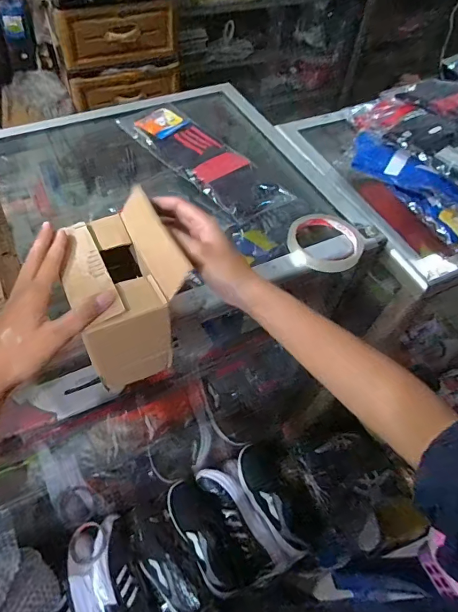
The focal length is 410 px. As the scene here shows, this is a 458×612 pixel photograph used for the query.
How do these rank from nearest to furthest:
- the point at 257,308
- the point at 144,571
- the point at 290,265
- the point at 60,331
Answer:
the point at 60,331
the point at 257,308
the point at 290,265
the point at 144,571

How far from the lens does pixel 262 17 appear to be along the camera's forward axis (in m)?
1.800

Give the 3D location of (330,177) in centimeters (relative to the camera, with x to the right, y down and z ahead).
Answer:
(15.2, -19.5, 63.0)

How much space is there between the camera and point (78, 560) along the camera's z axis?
0.940 m

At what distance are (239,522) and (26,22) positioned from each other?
1.952 m

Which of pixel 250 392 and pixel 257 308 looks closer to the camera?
pixel 257 308

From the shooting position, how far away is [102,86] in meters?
1.486

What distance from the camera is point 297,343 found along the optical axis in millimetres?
402

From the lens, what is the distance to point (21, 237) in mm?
1957

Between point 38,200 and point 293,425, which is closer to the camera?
point 293,425

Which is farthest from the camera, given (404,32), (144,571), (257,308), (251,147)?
(404,32)

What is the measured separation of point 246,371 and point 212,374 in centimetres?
9.5

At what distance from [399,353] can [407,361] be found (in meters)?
0.042

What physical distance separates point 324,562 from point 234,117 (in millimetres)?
1085

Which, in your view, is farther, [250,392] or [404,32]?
[404,32]

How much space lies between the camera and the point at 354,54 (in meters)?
2.068

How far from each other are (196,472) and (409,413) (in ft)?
2.660

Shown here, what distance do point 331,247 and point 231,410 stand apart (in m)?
0.741

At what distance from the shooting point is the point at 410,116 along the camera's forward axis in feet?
2.066

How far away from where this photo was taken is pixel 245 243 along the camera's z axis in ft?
1.943

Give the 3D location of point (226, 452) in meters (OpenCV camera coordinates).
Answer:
(-0.009, 0.388, 1.137)

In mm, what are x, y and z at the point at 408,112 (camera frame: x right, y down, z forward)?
(276, -300, 646)

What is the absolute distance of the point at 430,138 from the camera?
59.1 centimetres
